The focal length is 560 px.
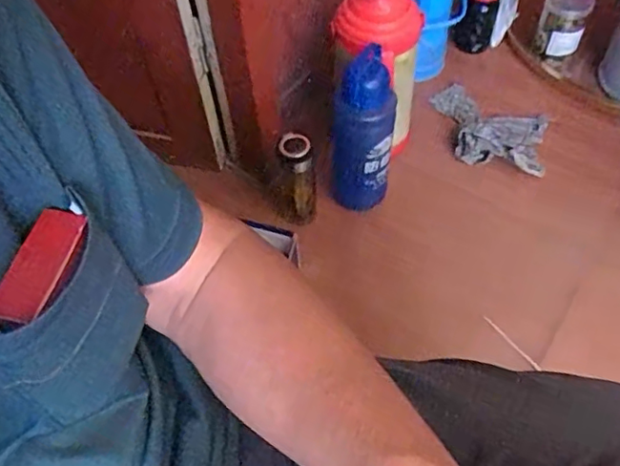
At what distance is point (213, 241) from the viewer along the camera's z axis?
34.9cm

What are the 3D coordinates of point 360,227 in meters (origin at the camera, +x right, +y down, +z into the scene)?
(0.094, -0.010, 1.054)

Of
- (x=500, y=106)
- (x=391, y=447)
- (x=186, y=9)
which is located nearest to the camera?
(x=391, y=447)

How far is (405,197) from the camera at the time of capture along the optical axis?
43.31 inches

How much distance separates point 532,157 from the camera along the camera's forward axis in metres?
1.098

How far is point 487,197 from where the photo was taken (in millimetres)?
1110

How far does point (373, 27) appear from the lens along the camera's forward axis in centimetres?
92.3

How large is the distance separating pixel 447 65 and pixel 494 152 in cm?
32.5

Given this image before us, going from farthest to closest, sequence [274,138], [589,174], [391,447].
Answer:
[589,174]
[274,138]
[391,447]

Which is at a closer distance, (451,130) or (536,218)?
(536,218)

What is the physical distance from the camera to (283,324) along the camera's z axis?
32.6 centimetres

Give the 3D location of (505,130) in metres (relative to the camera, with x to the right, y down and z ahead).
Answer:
(0.401, -0.211, 1.158)

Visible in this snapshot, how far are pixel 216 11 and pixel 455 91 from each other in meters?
0.575

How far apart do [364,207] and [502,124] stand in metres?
0.356

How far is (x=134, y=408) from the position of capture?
34.5 cm

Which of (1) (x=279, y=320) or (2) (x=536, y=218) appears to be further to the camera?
(2) (x=536, y=218)

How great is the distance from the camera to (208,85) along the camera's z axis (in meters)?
0.973

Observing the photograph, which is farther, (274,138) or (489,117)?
(489,117)

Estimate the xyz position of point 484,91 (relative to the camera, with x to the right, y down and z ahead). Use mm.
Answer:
(397, -323, 1285)

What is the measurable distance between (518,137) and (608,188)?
198mm

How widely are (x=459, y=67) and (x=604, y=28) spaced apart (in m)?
0.301

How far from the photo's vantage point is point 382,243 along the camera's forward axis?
1043mm

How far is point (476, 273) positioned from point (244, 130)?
48.7 cm
